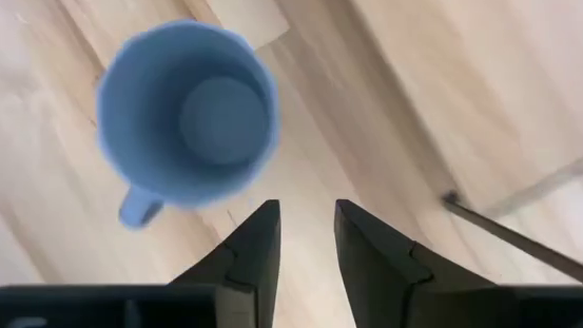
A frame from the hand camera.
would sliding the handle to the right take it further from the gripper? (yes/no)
No

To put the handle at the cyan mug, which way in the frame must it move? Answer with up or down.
Up

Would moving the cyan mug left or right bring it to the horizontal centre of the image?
Right

